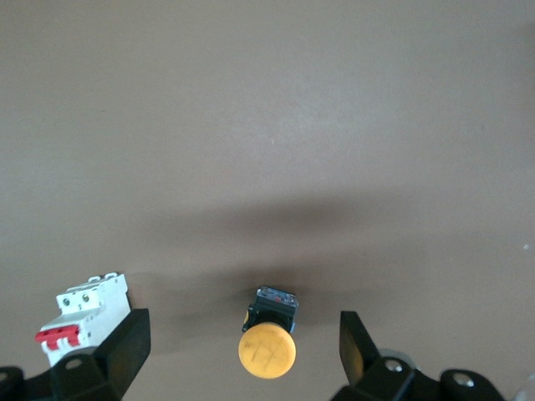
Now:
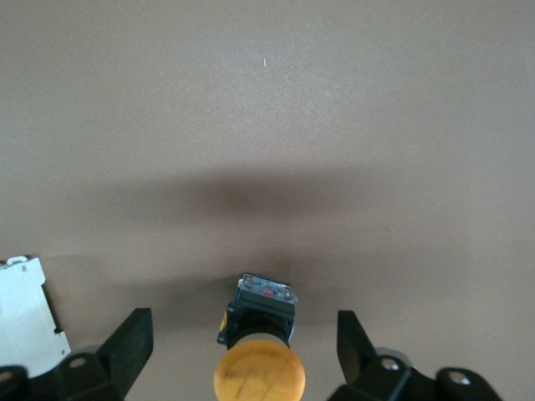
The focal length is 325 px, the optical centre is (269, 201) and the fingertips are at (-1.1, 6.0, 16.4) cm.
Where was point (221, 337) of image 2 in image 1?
[245, 328]
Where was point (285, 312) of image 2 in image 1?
[289, 311]
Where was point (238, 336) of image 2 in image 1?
[254, 324]
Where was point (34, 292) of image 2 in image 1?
[122, 297]
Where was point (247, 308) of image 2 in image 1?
[262, 308]
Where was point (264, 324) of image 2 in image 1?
[272, 318]
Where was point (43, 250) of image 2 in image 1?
[126, 268]
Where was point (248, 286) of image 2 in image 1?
[264, 294]
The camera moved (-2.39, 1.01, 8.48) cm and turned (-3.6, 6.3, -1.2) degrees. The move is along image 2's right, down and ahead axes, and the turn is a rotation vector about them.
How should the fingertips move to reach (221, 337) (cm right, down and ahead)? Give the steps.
Same point in image 1: (245, 328)
Lens distortion: small
Corrected for the turn = (245, 328) rotated by (3.6, -6.3, 1.2) degrees = (207, 306)
Shift in y = 306 − 337 = -31 px
Pixels from centre = 306 − 201 = 105 px
Depth = (focal length × move down − pixels from centre × move ahead) / shift = (325 × 1.01 − 105 × 8.48) / (-31) = (328.25 − 890.4) / (-31) = -562.15 / (-31) = 18.1 cm
Right of the camera = (x − centre x) × depth / focal length = (221 − 269) × 18.1 / 325 = -2.7 cm
Down from the camera = (y − centre y) × depth / focal length = (337 − 201) × 18.1 / 325 = 7.6 cm
Offset = (right, down, depth) − fingertips = (-2.7, 7.6, 18.1) − (-1.1, 6.0, 16.4) = (-1.6, 1.6, 1.7) cm
Would closing now pinch that exact spot? no
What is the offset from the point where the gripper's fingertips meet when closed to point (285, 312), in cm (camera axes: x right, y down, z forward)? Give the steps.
Same point in image 1: (289, 311)
Lens distortion: small
Corrected for the turn = (289, 311) rotated by (3.6, -6.3, 1.2) degrees = (251, 289)
Shift in x = 251 − 285 = -34 px
Pixels from centre = 251 − 269 = -18 px
Depth = (focal length × move right − pixels from centre × move ahead) / shift = (325 × (-2.39) − (-18) × 8.48) / (-34) = (-776.75 − (-152.64)) / (-34) = -624.11 / (-34) = 18.4 cm
Right of the camera = (x − centre x) × depth / focal length = (285 − 269) × 18.4 / 325 = 0.9 cm
Down from the camera = (y − centre y) × depth / focal length = (312 − 201) × 18.4 / 325 = 6.3 cm
Offset = (right, down, depth) − fingertips = (0.9, 6.3, 18.4) − (-1.1, 6.0, 16.4) = (2.0, 0.3, 2.0) cm
Would closing now pinch that exact spot? no
